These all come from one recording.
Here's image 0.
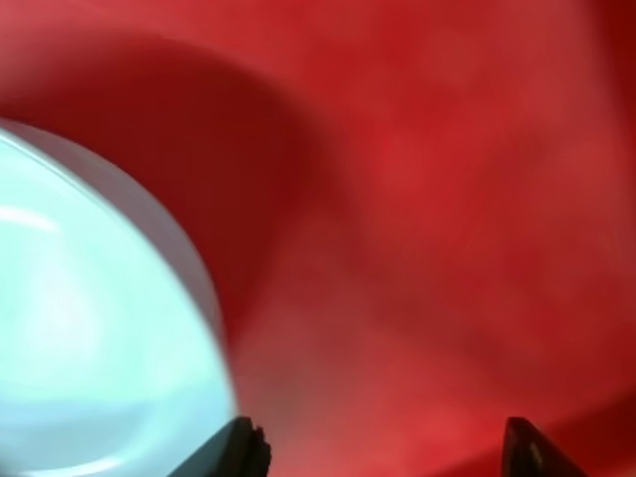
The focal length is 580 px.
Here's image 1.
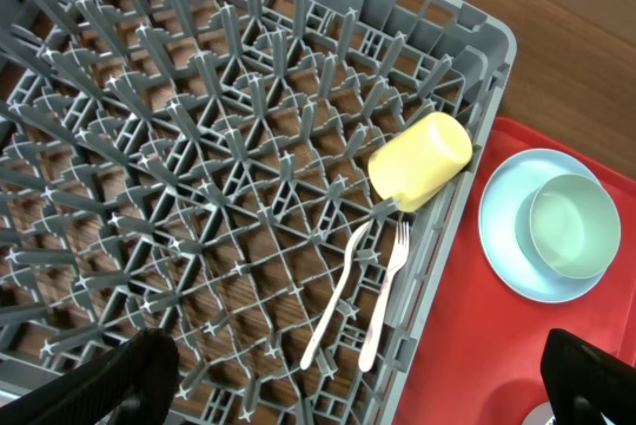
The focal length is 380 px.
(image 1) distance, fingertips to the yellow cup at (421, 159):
27.6 cm
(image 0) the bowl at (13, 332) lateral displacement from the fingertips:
left: 8.5 cm
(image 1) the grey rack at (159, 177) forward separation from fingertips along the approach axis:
27.0 cm
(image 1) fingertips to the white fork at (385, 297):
30.8 cm
